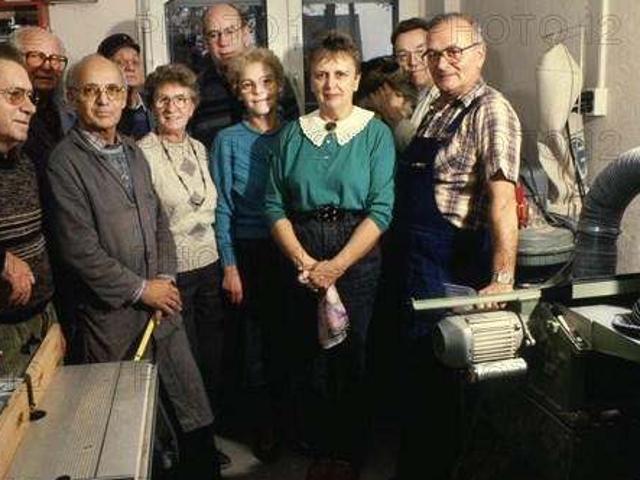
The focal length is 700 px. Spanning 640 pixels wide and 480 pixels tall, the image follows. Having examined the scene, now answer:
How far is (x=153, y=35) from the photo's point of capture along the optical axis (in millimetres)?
3789

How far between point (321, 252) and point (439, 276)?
1.27 ft

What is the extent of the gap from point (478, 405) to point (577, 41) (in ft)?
5.12

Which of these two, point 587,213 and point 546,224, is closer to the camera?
point 587,213

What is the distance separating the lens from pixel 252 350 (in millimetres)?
2660

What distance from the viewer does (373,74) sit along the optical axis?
9.96 ft

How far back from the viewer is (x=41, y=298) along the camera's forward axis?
1927mm

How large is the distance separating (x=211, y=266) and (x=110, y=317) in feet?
1.59

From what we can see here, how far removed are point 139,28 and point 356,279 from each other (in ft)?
7.01

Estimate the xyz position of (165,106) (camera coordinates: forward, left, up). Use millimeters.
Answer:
(2380, 531, 459)

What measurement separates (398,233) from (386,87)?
2.69 feet

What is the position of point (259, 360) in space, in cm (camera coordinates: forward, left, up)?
(268, 23, -46)

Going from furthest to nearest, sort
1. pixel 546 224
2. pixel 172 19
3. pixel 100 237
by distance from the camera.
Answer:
pixel 172 19
pixel 546 224
pixel 100 237

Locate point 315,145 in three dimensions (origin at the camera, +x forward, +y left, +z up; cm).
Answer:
(231, 1, 31)

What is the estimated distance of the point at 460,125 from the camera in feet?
6.96

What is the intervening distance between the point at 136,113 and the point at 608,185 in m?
1.76

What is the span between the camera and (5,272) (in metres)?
1.76

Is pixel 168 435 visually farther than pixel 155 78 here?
No

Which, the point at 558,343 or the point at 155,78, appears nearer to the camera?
the point at 558,343

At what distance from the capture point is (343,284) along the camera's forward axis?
7.72 ft

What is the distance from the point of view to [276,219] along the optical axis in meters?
2.35

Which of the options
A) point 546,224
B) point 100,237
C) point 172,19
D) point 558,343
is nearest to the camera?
point 558,343

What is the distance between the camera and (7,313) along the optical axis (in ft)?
6.06
